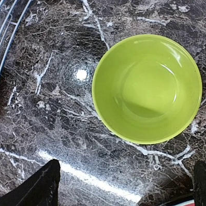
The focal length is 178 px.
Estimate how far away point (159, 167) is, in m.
0.21
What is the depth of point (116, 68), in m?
0.20
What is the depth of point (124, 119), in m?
0.20
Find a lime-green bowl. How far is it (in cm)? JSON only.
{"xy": [146, 87], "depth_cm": 21.4}
